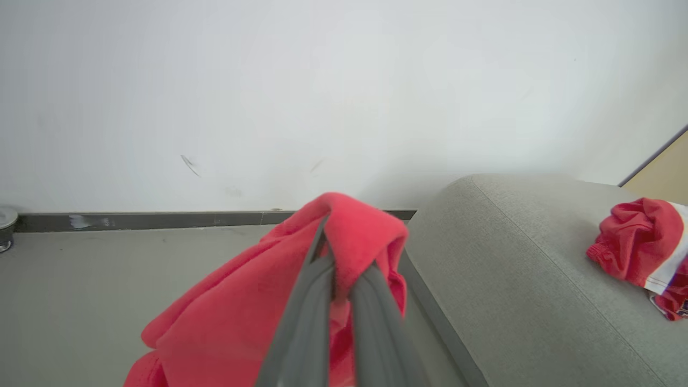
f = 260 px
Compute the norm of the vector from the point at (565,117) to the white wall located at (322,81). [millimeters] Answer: 843 mm
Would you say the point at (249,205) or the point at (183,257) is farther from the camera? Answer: the point at (249,205)
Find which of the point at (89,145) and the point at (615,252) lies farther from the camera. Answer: the point at (89,145)
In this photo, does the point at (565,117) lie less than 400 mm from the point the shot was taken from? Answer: no
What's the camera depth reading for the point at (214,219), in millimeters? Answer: 648 mm
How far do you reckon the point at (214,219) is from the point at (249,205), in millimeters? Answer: 93 mm
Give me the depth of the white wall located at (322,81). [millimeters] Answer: 507 mm
